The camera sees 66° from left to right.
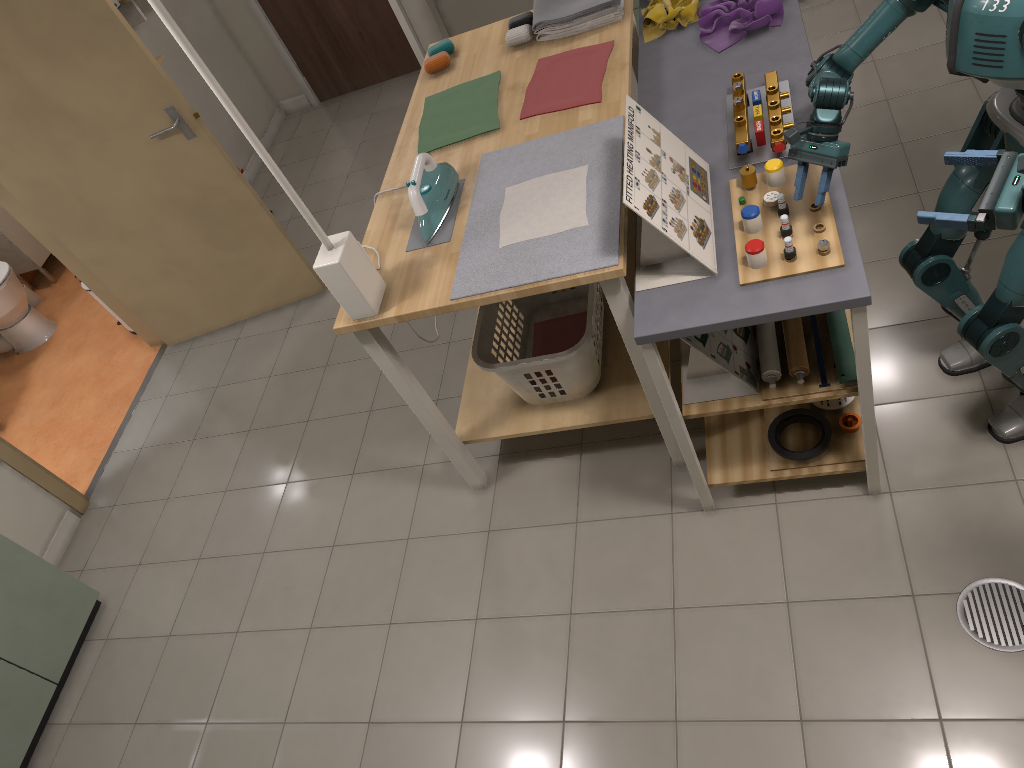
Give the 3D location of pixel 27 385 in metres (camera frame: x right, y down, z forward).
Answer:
(-2.681, 0.008, 4.395)

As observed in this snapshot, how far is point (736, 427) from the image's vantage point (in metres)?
2.391

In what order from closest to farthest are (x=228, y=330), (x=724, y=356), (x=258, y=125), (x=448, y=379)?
(x=724, y=356) → (x=448, y=379) → (x=228, y=330) → (x=258, y=125)

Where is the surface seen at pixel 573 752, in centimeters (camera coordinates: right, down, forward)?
(16.0, 96.2, 207.3)

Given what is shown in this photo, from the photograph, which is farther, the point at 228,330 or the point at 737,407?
the point at 228,330

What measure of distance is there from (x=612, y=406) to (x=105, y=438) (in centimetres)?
261.6

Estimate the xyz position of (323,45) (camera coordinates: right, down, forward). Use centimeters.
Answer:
(-118.6, -213.0, 499.9)

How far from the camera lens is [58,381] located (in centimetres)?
429.5

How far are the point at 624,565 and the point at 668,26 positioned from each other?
1746 millimetres

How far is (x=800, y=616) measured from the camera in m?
2.074

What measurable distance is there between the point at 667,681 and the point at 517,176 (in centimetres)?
143.4

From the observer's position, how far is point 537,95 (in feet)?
8.168

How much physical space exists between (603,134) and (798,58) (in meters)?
0.598

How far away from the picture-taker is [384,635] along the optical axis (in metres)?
2.513

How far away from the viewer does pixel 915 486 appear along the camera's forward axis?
7.143 feet

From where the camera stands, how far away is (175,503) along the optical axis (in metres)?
3.296

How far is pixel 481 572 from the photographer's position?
2.526 meters

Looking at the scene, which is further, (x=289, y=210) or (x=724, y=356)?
(x=289, y=210)

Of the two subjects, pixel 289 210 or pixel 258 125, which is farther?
pixel 258 125

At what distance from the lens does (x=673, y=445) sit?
2412mm

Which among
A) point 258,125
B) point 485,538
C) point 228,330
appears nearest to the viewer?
point 485,538

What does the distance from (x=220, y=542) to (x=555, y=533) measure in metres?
1.374

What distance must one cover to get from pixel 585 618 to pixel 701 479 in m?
0.523
